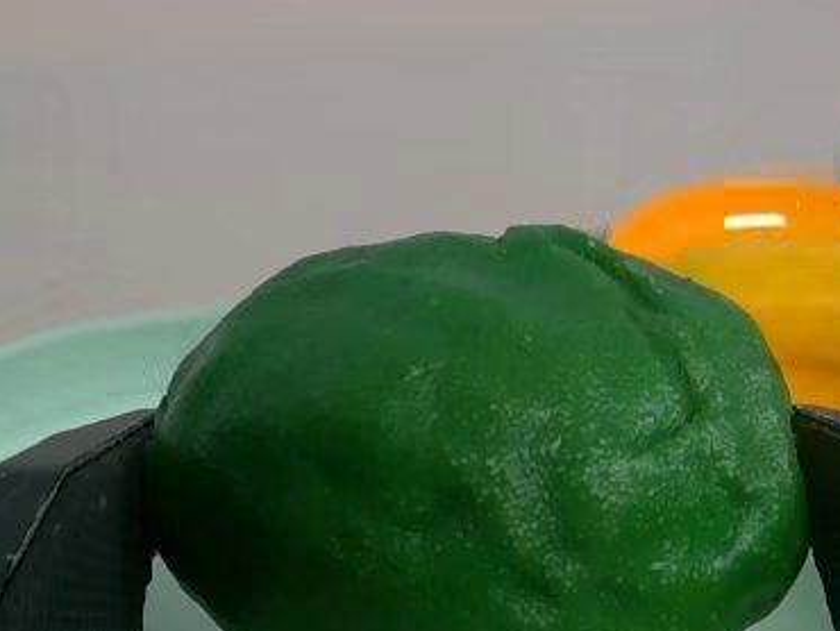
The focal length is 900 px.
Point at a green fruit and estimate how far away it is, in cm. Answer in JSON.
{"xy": [475, 475], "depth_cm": 7.4}
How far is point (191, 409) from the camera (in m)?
0.089
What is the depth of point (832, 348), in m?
0.239
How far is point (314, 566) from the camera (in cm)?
7.8
